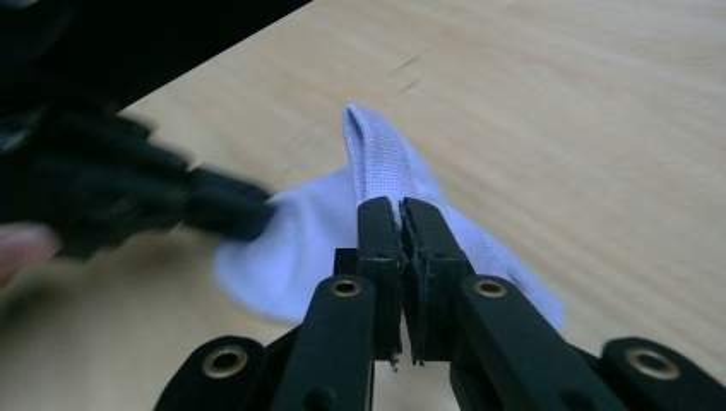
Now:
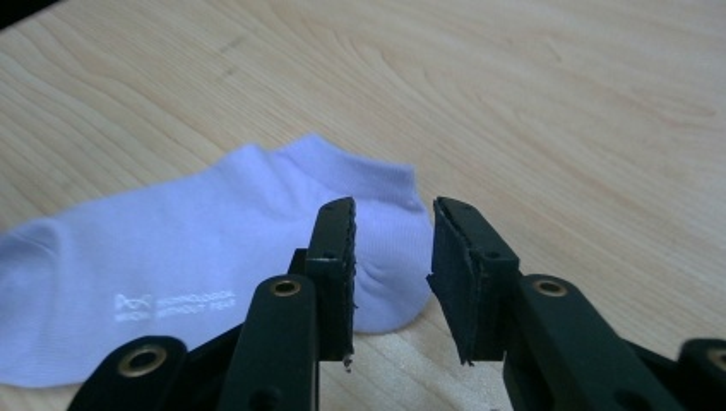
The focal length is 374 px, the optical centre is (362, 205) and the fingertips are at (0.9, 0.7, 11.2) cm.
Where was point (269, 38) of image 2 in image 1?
[442, 59]
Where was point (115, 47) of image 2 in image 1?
[307, 66]
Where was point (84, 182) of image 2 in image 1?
[297, 172]
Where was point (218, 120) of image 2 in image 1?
[404, 127]
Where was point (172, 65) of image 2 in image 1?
[357, 81]
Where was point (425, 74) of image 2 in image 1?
[603, 89]
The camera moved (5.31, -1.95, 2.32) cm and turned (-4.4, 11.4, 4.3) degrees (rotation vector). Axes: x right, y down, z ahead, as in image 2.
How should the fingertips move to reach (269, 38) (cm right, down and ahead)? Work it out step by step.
Match in image 1: (442, 59)
Lens distortion: small
Without the rotation = (442, 59) rotated by (4.4, -11.4, -4.3) degrees = (356, 25)
Parallax in x = 356 - 269 = 87 px
Pixels from centre = 356 - 362 = -6 px
Depth = (focal length * move right - pixels from centre * move ahead) / parallax = (374 * 5.31 - (-6) * 2.32) / 87 = (1985.94 - (-13.92)) / 87 = 1999.86 / 87 = 23.0 cm
Right of the camera = (x - centre x) * depth / focal length = (269 - 362) * 23.0 / 374 = -5.7 cm
Down from the camera = (y - centre y) * depth / focal length = (38 - 205) * 23.0 / 374 = -10.3 cm
Offset = (right, down, depth) - fingertips = (-5.7, -10.3, 23.0) - (0.9, 0.7, 11.2) = (-6.6, -11.0, 11.8) cm
Between the fingers? no
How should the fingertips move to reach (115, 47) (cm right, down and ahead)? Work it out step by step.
Match in image 1: (307, 66)
Lens distortion: small
Without the rotation = (307, 66) rotated by (4.4, -11.4, -4.3) degrees = (212, 31)
Parallax in x = 212 - 115 = 97 px
Pixels from centre = 212 - 362 = -150 px
Depth = (focal length * move right - pixels from centre * move ahead) / parallax = (374 * 5.31 - (-150) * 2.32) / 97 = (1985.94 - (-348)) / 97 = 2333.94 / 97 = 24.1 cm
Right of the camera ≈ -16.1 cm
Down from the camera ≈ -10.3 cm
Offset = (right, down, depth) - fingertips = (-16.1, -10.3, 24.1) - (0.9, 0.7, 11.2) = (-17.0, -11.0, 12.9) cm
Between the fingers? no
